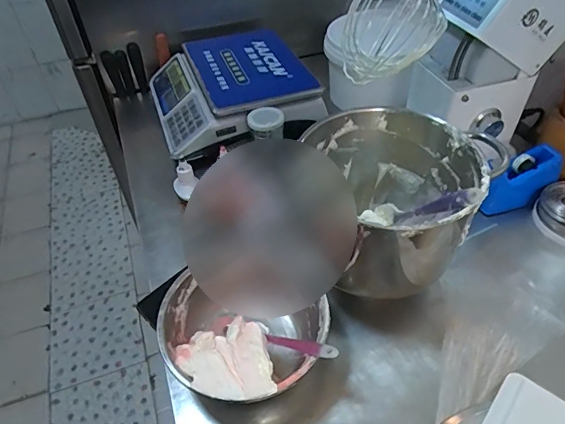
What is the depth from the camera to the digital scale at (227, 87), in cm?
95.1
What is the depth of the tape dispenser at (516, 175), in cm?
73.8
